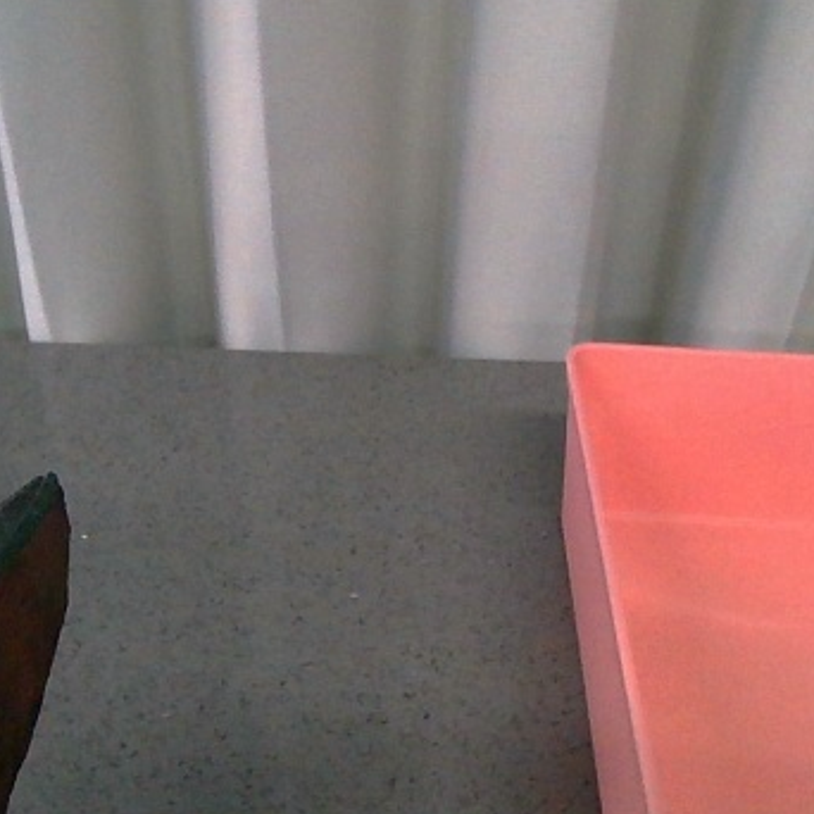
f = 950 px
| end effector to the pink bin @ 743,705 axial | 19.4 centimeters |
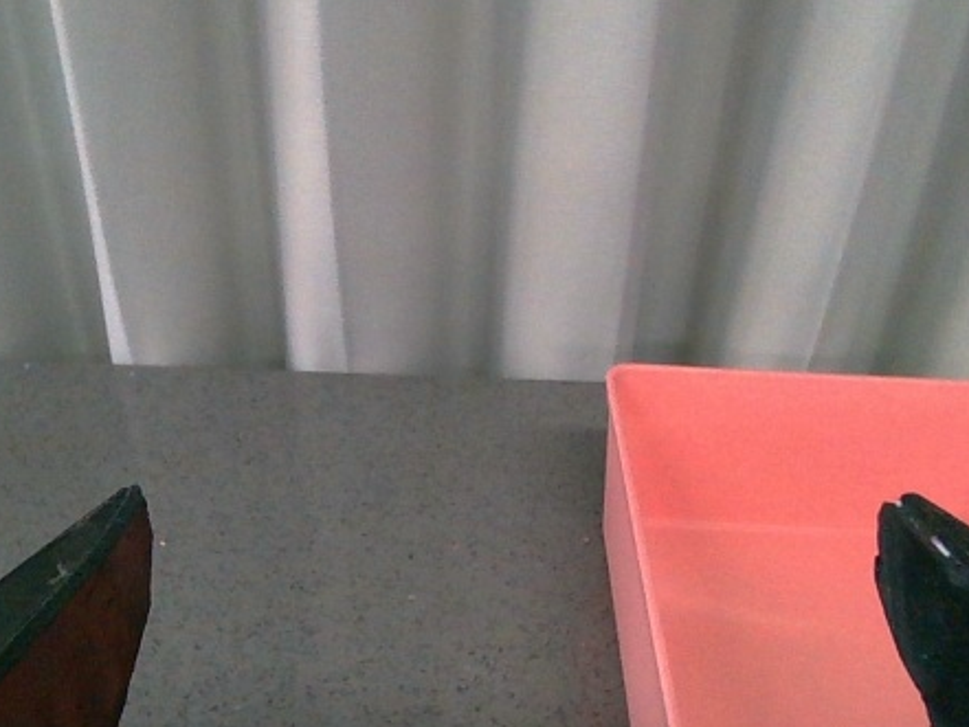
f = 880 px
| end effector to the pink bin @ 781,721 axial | 18.4 centimeters |
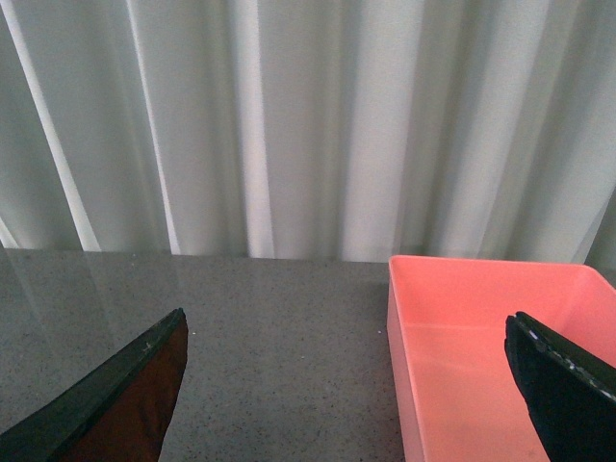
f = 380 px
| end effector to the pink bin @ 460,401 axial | 19.5 centimeters |
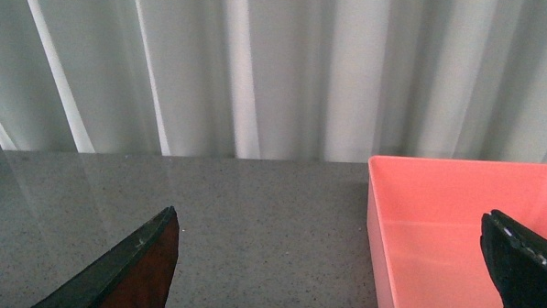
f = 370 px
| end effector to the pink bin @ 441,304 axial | 18.3 centimeters |
